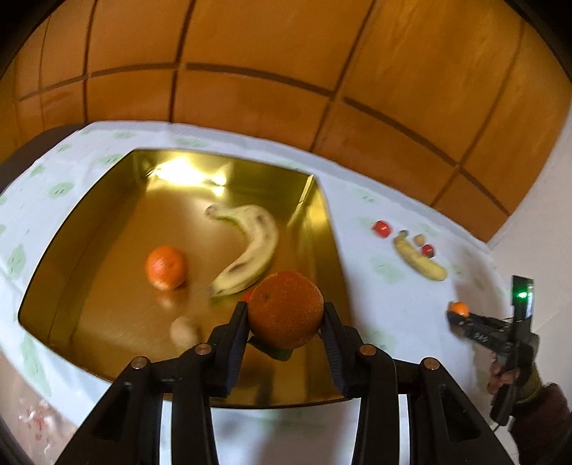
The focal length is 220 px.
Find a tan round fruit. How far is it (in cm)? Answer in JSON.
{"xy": [286, 304], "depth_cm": 10.4}
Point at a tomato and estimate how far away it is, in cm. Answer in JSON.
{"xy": [382, 228], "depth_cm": 34.3}
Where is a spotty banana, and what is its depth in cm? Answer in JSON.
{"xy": [432, 270], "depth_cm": 30.6}
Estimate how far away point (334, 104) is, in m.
0.400
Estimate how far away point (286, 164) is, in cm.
40.8
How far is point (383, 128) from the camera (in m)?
0.416
